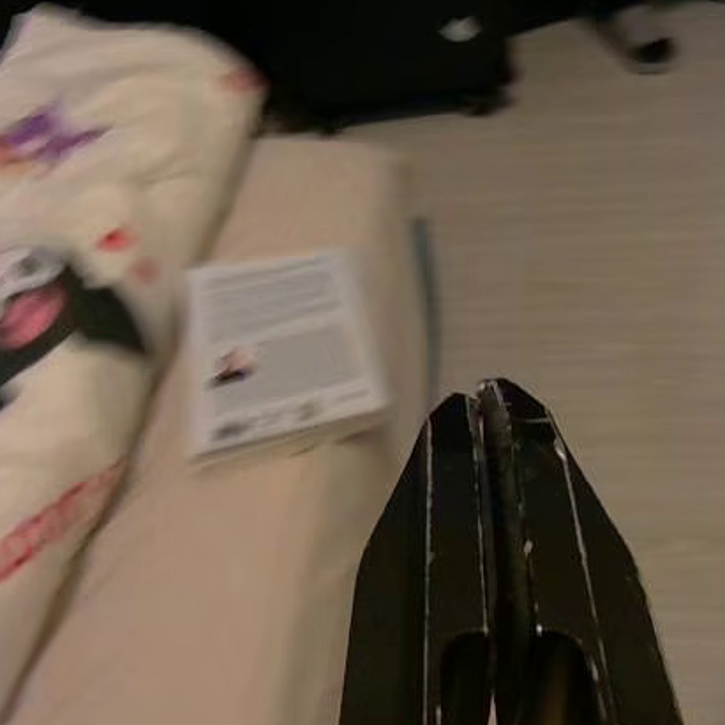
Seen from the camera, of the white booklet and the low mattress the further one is the white booklet.
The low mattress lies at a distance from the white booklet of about 21.5 cm.
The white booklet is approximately 14.4 cm in width.
